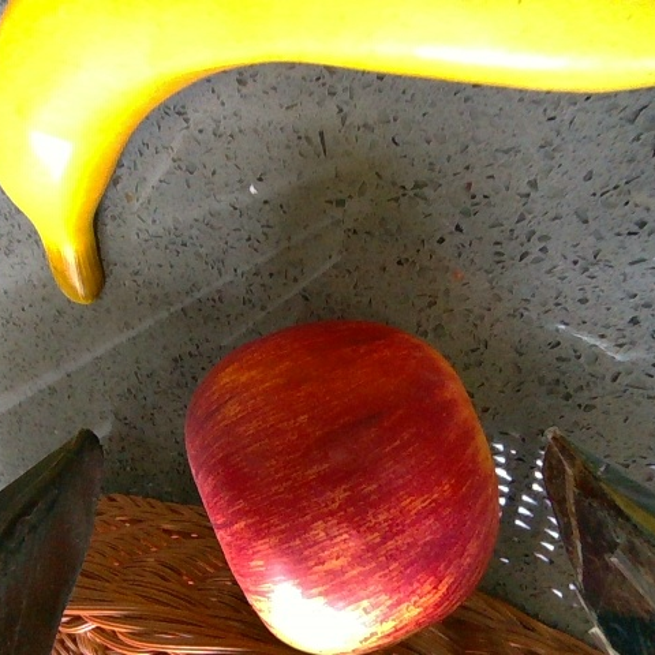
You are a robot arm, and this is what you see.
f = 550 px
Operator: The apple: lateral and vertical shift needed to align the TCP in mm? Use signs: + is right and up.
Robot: +5, -2
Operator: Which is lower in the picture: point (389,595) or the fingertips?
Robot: point (389,595)
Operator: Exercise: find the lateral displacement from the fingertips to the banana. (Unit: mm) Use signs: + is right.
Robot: -53
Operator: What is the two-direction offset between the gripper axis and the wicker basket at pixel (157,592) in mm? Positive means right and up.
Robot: -37, -58
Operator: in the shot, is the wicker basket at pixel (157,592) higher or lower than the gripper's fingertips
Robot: lower
